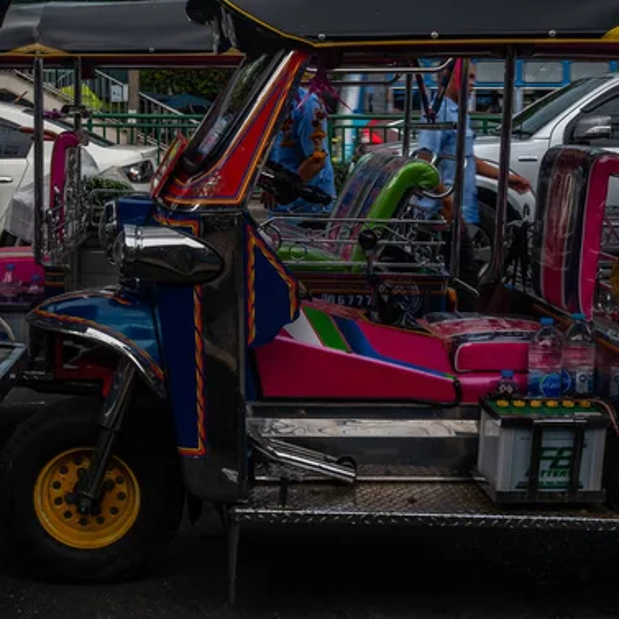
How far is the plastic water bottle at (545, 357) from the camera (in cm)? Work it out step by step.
Opposite edges: (545, 317), (544, 397)
Actual size ~ 32.2 cm
Size in the image = sqrt((545 - 544)**2 + (397 - 317)**2) = 80 px
Focal length ~ 1180 px
Depth = focal length * actual size / size in the image = 1180 * 32.2 / 80 = 474.9 cm
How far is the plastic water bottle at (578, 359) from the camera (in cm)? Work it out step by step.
Opposite edges: (578, 314), (578, 395)
Actual size ~ 32.8 cm
Size in the image = 395 - 314 = 81 px
Depth = focal length * actual size / size in the image = 1180 * 32.8 / 81 = 477.8 cm
